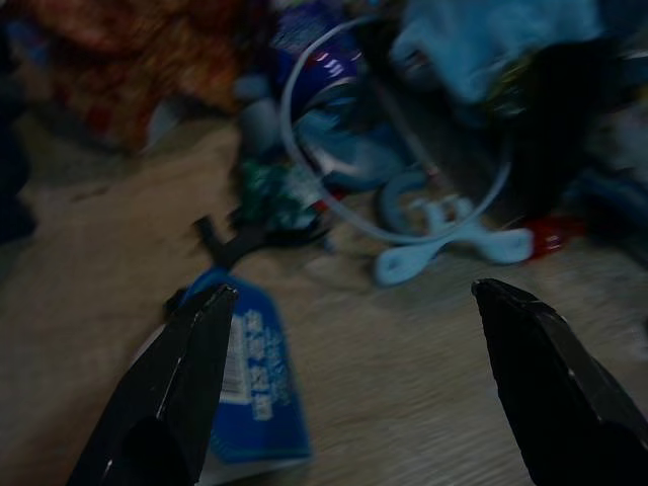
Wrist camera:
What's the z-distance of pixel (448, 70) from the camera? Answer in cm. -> Approximately 26.9 centimetres
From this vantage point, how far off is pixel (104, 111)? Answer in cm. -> Approximately 24.8 centimetres
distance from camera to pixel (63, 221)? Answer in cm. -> Approximately 22.9 centimetres
